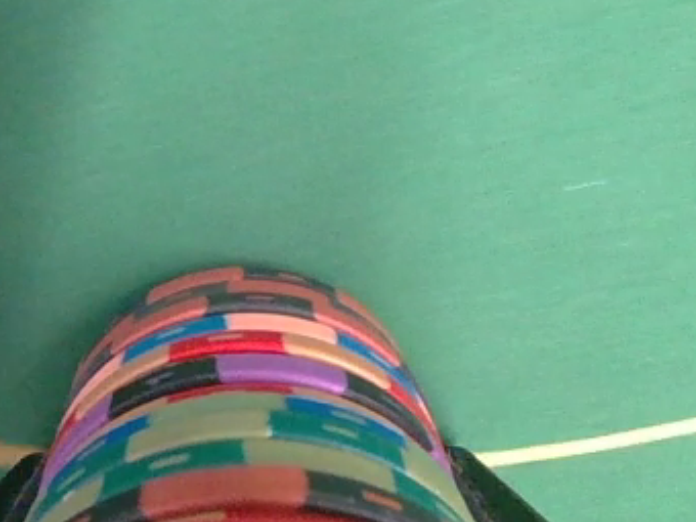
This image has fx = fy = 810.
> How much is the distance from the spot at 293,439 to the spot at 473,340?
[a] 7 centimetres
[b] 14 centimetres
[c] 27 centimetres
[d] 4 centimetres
[d]
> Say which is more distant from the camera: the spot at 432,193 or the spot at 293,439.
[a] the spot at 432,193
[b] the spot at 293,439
[a]
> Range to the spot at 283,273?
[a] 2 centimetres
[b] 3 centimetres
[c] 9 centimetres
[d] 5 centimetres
[c]
